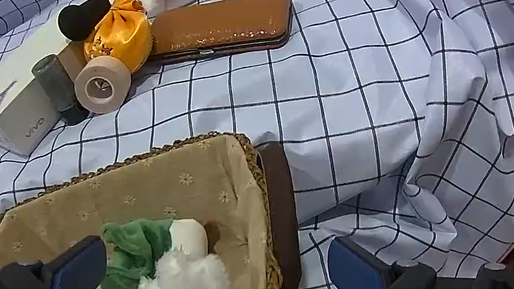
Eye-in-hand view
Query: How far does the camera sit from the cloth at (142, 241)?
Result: 0.262 m
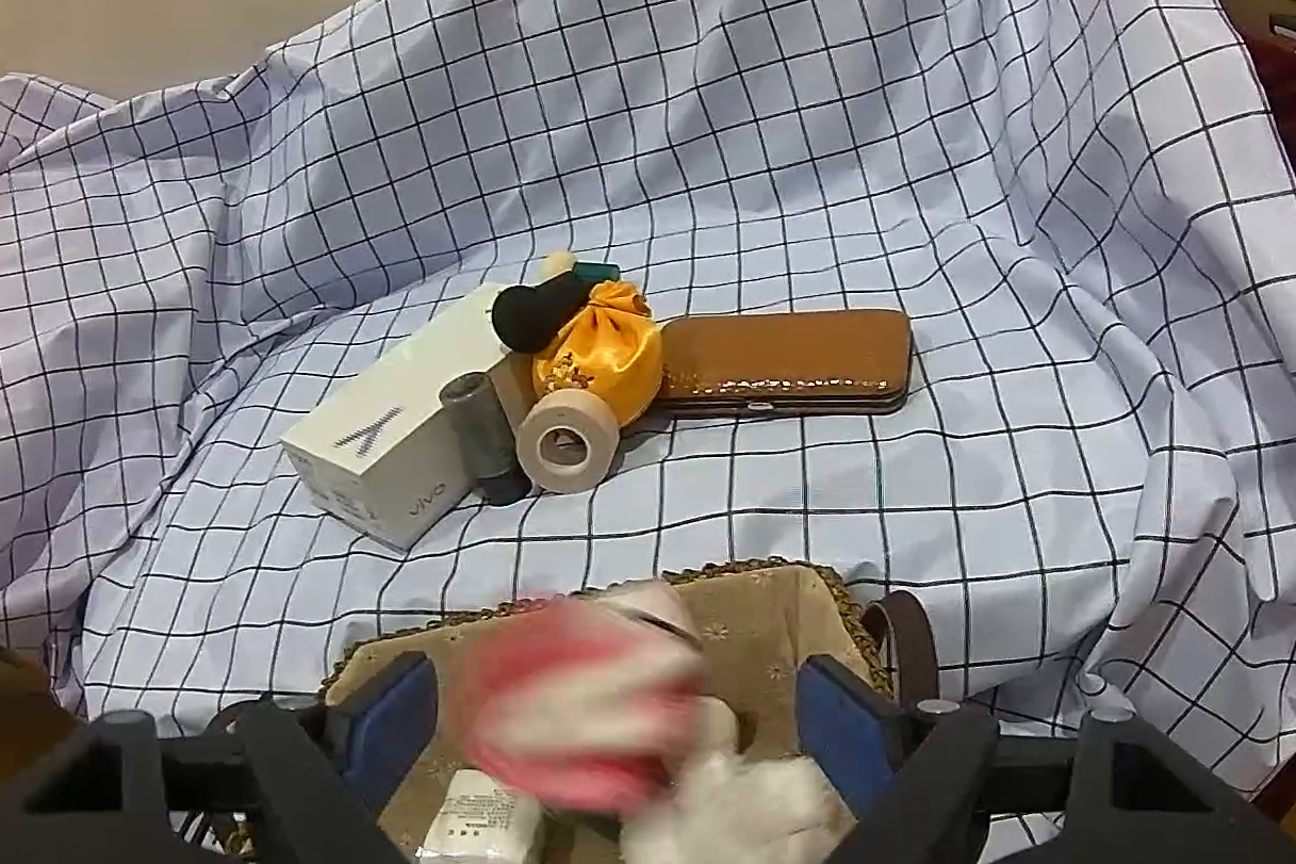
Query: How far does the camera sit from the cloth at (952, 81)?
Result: 0.499 m
